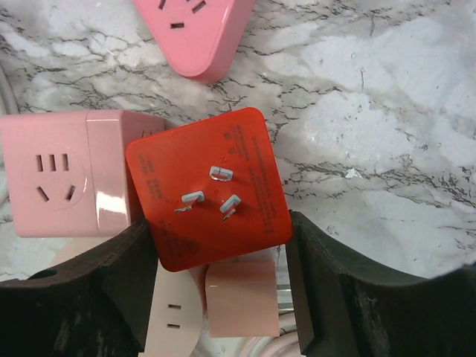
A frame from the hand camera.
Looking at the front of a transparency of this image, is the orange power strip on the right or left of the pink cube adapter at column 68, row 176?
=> Right.
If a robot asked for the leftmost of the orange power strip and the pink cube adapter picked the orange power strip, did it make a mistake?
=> Yes.
